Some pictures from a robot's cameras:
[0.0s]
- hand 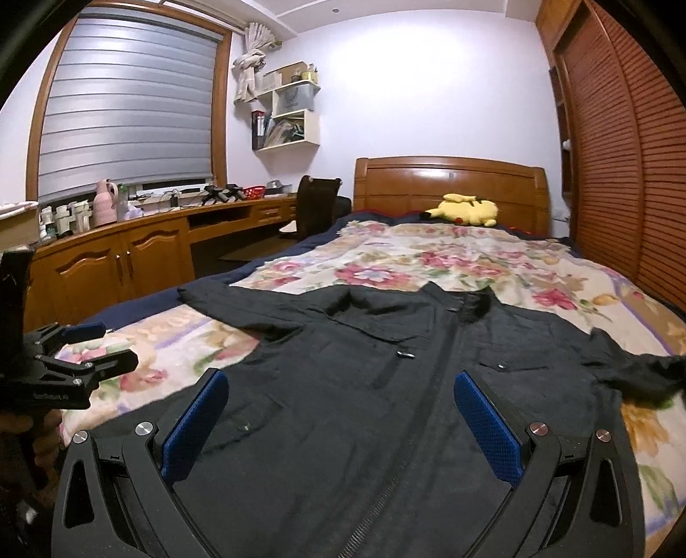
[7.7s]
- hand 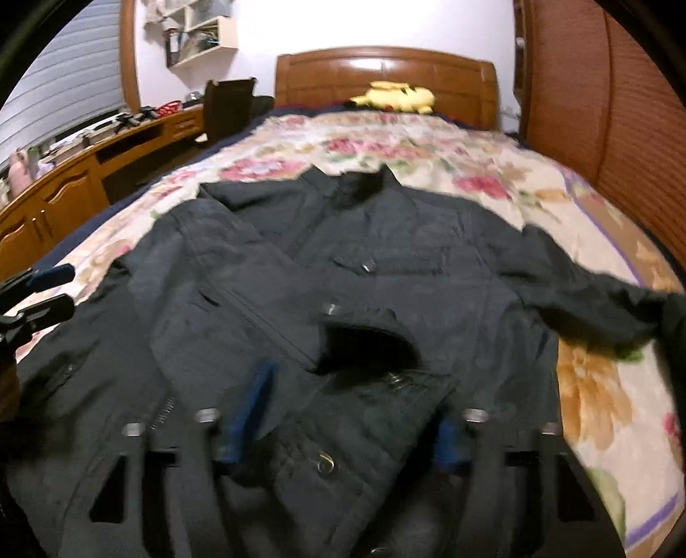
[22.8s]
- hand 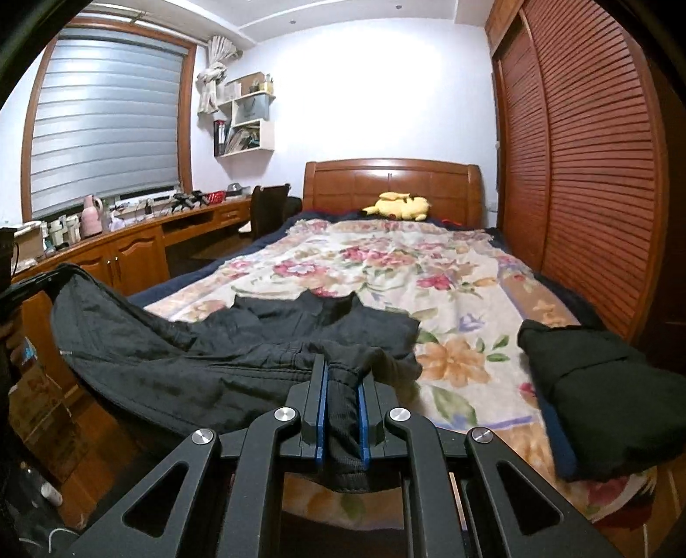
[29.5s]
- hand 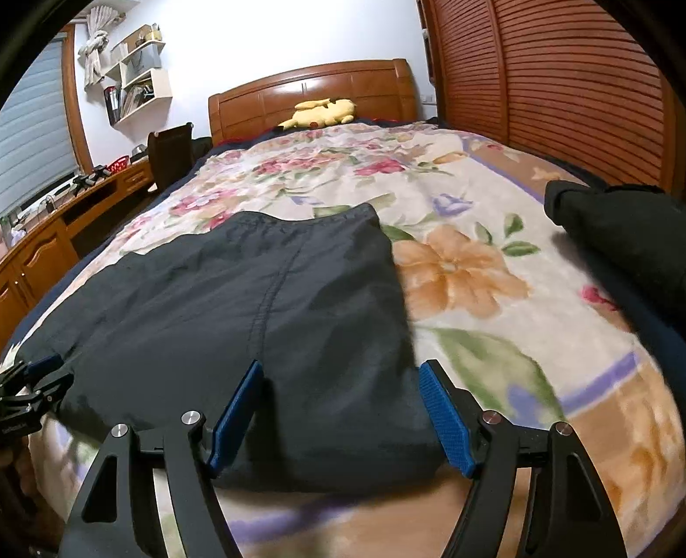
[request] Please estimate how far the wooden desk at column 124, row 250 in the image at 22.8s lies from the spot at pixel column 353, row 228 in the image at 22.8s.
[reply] 131.9 cm
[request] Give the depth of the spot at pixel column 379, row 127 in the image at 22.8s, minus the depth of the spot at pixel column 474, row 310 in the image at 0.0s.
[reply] 141.8 cm
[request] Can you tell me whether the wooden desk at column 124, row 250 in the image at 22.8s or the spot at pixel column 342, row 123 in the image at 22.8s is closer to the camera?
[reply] the wooden desk at column 124, row 250 in the image at 22.8s
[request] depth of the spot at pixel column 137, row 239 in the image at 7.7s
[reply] 38.6 cm
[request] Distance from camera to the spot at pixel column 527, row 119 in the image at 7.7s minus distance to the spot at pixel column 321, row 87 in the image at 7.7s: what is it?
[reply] -39.5 cm
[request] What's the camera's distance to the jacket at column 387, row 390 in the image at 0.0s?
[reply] 27.2 cm
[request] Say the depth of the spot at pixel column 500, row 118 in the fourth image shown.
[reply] 77.9 cm
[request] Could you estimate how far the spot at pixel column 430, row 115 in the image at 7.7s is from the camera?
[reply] 124.8 cm
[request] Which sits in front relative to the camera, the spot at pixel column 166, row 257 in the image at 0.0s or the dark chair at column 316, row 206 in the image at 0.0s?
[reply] the spot at pixel column 166, row 257 in the image at 0.0s
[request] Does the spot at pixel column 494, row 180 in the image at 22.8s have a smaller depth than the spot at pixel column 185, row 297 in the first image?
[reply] no
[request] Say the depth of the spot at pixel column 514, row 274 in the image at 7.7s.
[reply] 24.2 cm
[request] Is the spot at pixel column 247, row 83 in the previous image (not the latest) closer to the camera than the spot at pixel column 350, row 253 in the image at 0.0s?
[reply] no
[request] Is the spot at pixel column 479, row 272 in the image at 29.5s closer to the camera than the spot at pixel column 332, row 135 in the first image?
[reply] yes
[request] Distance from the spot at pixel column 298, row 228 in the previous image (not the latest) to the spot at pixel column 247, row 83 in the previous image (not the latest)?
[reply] 144.7 cm
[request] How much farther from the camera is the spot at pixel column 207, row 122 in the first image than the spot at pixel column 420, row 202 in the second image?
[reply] 113.8 cm
